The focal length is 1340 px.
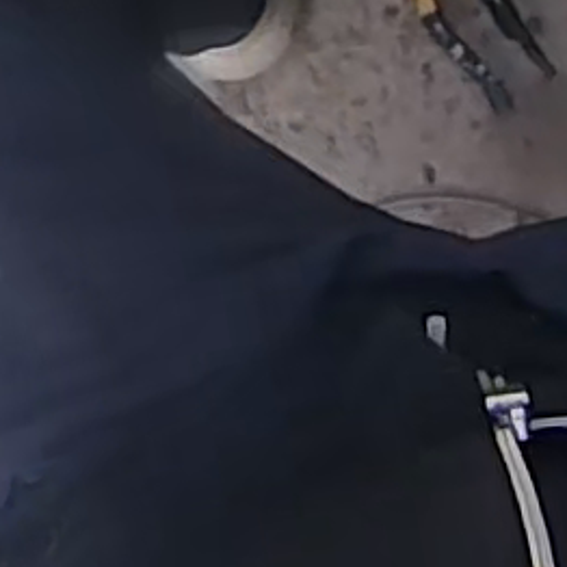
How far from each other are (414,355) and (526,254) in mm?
58

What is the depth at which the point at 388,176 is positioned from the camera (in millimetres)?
941

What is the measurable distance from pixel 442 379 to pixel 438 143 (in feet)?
1.459

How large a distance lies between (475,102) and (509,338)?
1.436 ft

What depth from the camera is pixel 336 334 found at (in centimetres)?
51.0

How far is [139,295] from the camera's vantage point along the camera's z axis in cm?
50.7

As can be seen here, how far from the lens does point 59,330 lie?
0.505 meters

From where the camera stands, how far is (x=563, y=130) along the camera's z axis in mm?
915

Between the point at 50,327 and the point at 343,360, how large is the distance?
110 millimetres

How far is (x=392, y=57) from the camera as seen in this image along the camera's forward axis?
918 millimetres

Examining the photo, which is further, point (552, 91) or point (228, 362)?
point (552, 91)

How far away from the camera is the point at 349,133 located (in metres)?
0.939

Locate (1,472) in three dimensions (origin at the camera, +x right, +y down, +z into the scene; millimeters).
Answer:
(-112, 75, 545)

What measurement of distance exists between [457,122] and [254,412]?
1.500 feet

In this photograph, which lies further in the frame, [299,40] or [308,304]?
[299,40]

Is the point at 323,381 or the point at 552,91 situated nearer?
the point at 323,381

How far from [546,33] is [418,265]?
432mm

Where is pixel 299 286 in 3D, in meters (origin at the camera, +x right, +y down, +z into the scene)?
(0.006, 0.001, 0.511)

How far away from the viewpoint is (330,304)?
0.511m

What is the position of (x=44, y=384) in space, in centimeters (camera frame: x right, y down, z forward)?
(-8.9, 3.7, 51.0)

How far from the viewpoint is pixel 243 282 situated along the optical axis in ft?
1.673
